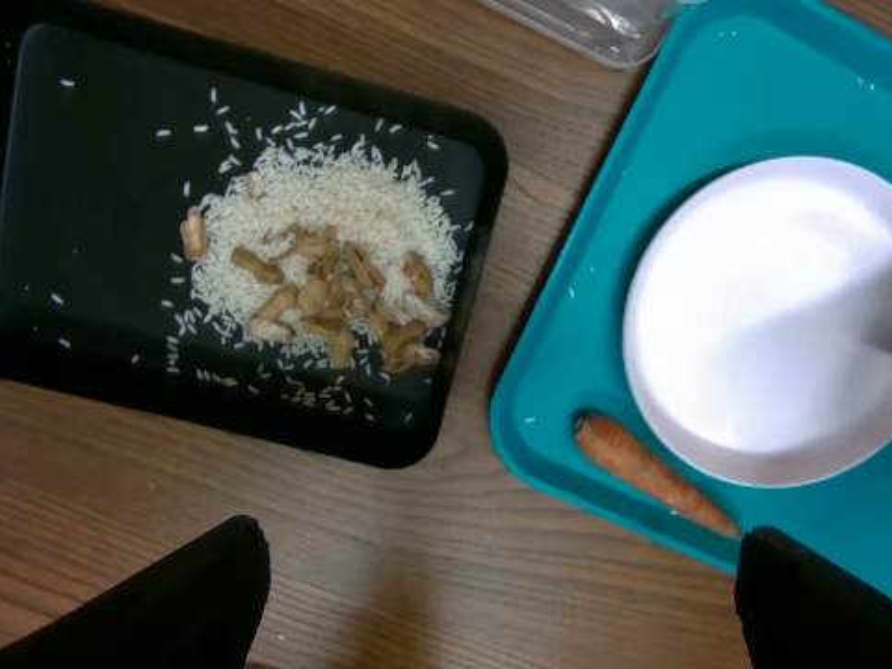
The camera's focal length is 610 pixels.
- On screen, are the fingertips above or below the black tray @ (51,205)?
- below
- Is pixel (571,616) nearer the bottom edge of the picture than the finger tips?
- yes
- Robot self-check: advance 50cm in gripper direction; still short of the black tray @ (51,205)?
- no
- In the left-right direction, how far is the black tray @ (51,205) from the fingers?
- left: 9.6in
